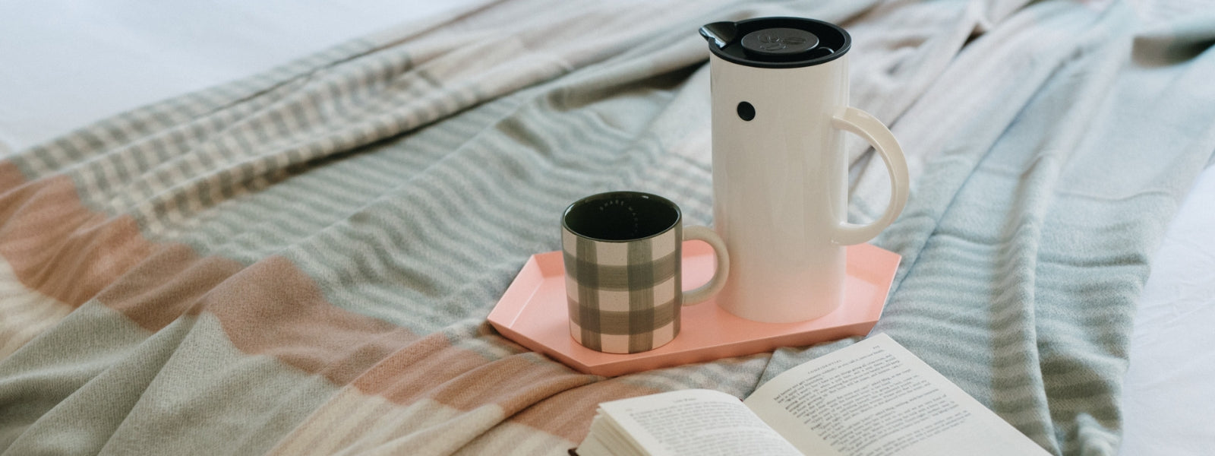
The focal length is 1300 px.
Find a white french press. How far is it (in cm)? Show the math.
Location: (787, 166)
Edges: (781, 17), (795, 321)
Size in pixels = √((795 - 781)² + (321 - 17)²) = 304 px
Real size ≈ 22.0 cm
Distance from the camera = focal length · real size / size in pixels = 1300 · 22.0 / 304 = 94.1 cm
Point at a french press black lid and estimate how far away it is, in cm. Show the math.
Location: (777, 42)
Edges: (700, 34), (850, 42)
Size in pixels = √((850 - 700)² + (42 - 34)²) = 150 px
Real size ≈ 10.7 cm
Distance from the camera = focal length · real size / size in pixels = 1300 · 10.7 / 150 = 92.7 cm
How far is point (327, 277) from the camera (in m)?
1.089
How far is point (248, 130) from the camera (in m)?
1.352
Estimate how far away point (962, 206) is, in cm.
121.0
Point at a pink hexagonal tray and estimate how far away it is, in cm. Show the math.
Location: (702, 321)
Edges: (495, 325), (885, 303)
Size in pixels = √((885 - 495)² + (325 - 303)²) = 391 px
Real size ≈ 30.6 cm
Distance from the camera = focal length · real size / size in pixels = 1300 · 30.6 / 391 = 101.7 cm
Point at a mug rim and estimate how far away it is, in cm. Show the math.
Location: (617, 194)
Edges: (562, 214), (682, 212)
Size in pixels = √((682 - 562)² + (214 - 212)²) = 120 px
Real size ≈ 8.9 cm
Distance from the camera = focal length · real size / size in pixels = 1300 · 8.9 / 120 = 96.4 cm
